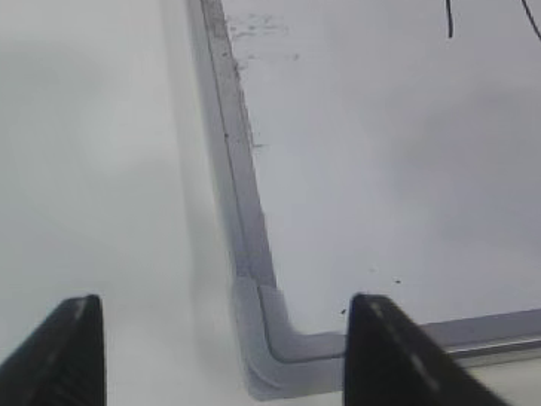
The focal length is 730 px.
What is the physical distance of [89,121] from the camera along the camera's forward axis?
0.363 metres

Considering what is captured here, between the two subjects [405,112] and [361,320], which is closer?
[361,320]

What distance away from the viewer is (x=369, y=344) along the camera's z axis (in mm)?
106

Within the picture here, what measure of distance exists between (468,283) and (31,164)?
0.687 feet

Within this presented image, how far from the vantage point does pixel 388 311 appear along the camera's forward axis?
11.3 cm

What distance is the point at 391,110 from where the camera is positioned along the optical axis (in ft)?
1.205

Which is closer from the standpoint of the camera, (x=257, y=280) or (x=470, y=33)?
(x=257, y=280)

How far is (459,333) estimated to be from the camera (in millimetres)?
317

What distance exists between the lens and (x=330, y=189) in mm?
345

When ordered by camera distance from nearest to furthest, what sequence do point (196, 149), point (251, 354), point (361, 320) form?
point (361, 320) → point (251, 354) → point (196, 149)

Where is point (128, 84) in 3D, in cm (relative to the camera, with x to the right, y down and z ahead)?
(-7.4, -6.2, 37.5)

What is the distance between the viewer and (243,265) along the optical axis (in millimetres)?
326

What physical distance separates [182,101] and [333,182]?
89 mm

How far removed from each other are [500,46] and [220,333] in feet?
0.690

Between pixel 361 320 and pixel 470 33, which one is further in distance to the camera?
pixel 470 33

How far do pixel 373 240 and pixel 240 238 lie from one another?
0.060m

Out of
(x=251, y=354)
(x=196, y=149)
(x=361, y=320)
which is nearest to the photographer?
(x=361, y=320)

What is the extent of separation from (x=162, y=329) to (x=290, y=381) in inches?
2.33

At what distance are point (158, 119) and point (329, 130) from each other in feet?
0.282

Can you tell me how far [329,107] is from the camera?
14.41 inches

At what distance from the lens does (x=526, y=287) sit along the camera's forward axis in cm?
32.9

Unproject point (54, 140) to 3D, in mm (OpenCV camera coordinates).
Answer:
(-108, -31, 356)

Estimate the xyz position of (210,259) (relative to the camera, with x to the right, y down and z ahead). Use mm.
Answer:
(-27, 26, 332)
